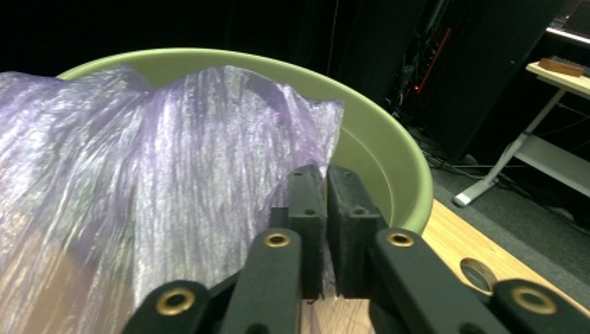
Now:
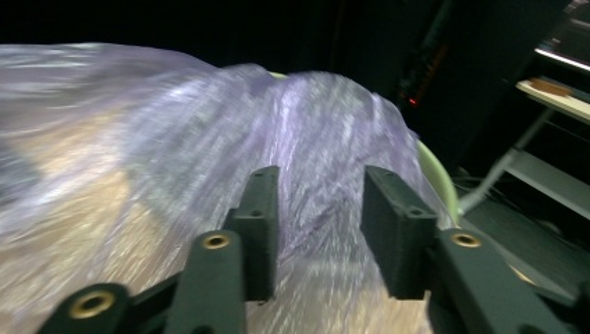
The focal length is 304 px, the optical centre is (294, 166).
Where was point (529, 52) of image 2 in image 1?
[540, 31]
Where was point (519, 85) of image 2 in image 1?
[530, 67]
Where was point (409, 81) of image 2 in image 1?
[413, 67]
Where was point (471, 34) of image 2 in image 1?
[476, 15]
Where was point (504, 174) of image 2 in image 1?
[512, 160]
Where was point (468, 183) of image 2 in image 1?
[477, 170]
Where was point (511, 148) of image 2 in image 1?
[521, 133]
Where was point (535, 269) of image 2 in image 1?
[546, 257]
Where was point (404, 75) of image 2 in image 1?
[407, 61]
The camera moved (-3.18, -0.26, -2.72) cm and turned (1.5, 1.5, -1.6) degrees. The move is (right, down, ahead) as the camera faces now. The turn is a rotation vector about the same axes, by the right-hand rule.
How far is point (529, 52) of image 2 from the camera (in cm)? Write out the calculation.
In image 1: (540, 31)
Lens distortion: small
With the camera's turn undone = (540, 31) rotated by (-1.5, -1.5, 1.6) degrees = (528, 50)
Shift in y = 50 - 52 = -2 px, too small to triangulate
Depth ≈ 136.8 cm
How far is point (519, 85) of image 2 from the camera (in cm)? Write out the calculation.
In image 1: (530, 67)
Lens distortion: small
With the camera's turn undone = (530, 67) rotated by (-1.5, -1.5, 1.6) degrees = (518, 84)
Shift in x = 518 - 519 = -1 px, too small to triangulate
Depth ≈ 132.7 cm
